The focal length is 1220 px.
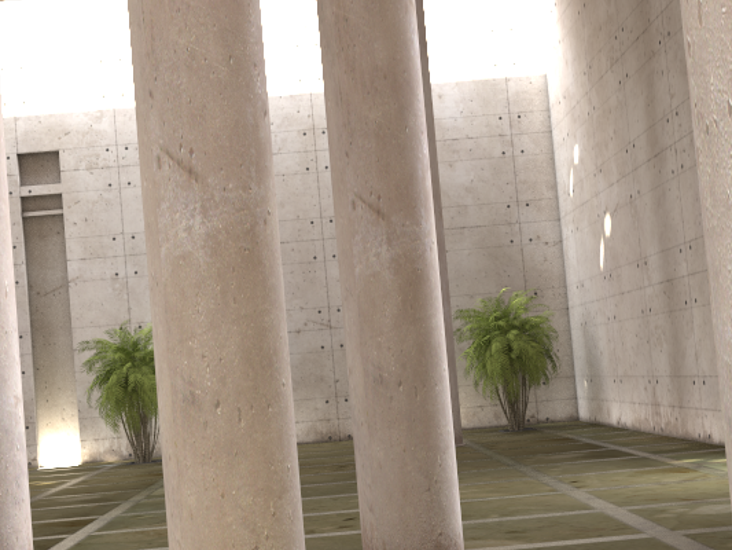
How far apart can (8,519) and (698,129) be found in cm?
757

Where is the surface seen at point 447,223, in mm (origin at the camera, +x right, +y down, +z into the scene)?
(1910, -1211, 28833)

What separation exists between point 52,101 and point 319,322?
8.18 m

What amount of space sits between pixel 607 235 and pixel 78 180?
40.7ft

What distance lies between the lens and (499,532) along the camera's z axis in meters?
11.0

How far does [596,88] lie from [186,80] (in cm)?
1844

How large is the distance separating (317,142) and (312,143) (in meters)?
0.13

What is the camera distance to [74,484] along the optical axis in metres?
21.5

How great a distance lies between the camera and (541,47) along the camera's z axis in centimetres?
2926

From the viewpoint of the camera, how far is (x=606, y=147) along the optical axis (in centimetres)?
2394

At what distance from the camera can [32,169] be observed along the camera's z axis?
94.5 feet

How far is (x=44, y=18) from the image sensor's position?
95.6 feet

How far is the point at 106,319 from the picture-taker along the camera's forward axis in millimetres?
28386

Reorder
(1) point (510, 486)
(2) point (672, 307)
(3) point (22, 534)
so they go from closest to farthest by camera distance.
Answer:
(3) point (22, 534), (1) point (510, 486), (2) point (672, 307)

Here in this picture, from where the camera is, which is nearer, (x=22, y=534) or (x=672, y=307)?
(x=22, y=534)

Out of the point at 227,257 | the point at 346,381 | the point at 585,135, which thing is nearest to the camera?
the point at 227,257

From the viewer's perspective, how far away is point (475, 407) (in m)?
28.5

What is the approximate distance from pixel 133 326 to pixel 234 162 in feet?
72.1

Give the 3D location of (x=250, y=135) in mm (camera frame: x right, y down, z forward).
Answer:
(-670, -808, 7083)

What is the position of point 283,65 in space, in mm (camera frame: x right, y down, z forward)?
(-1958, -4963, 29014)

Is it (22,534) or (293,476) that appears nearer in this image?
(293,476)

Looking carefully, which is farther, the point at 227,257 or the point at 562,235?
the point at 562,235

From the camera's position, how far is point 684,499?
12.2 m
